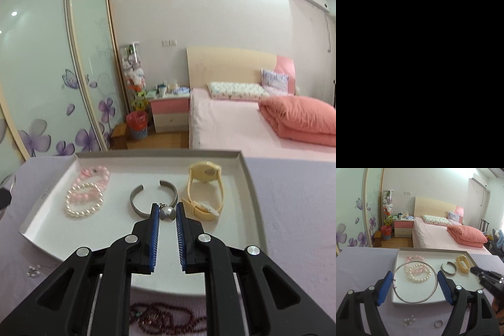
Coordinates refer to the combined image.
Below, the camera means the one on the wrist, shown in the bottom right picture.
- How far into the scene is the surface at column 437, row 198, counting from the camera? Measure in centimetres.
- 175.0 cm
- I need to know which of the surface at column 403, row 309 and the surface at column 433, row 262 is farther from the camera.
- The surface at column 433, row 262
- Of the surface at column 430, row 213 and the surface at column 421, row 266, which has the smaller depth?
- The surface at column 421, row 266
- Can you estimate how far the surface at column 358, row 284 is from the surface at column 466, row 274? Measure in centimetres.
- 39.1 cm
